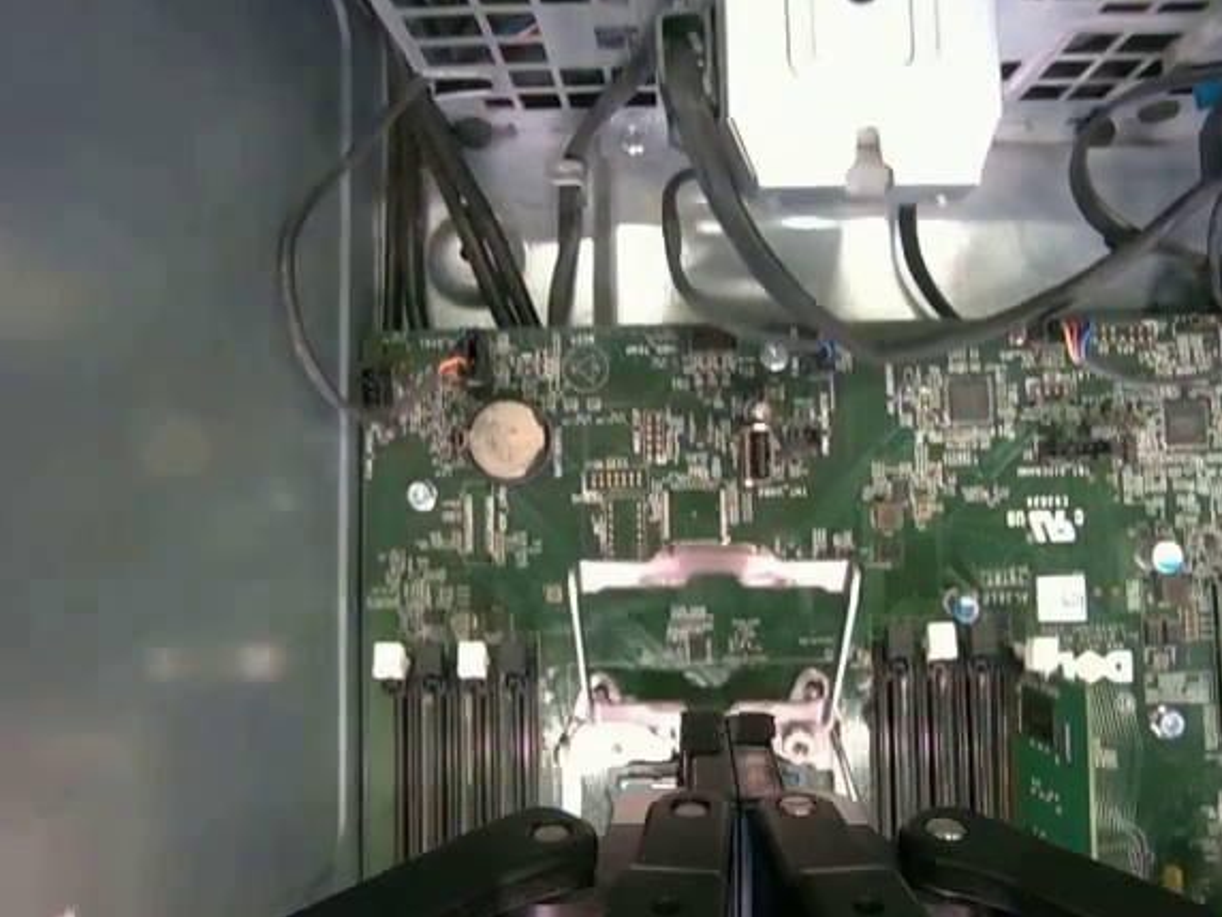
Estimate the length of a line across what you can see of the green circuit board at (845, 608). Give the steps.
Physical size ≈ 22.5 cm
Endpoints: (365, 597), (1217, 617)
Apparent size = sqrt((1217 - 365)^2 + (617 - 597)^2) = 852 px
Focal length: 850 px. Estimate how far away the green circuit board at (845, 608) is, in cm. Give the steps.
Distance = focal length * physical size / apparent size = 850 * 22.5 / 852 = 22.4 cm
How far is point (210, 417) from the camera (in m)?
0.158
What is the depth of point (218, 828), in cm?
15.8
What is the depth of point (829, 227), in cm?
24.3
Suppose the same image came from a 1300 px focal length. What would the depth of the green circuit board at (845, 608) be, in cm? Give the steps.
Distance = focal length * physical size / apparent size = 1300 * 22.5 / 852 = 34.3 cm
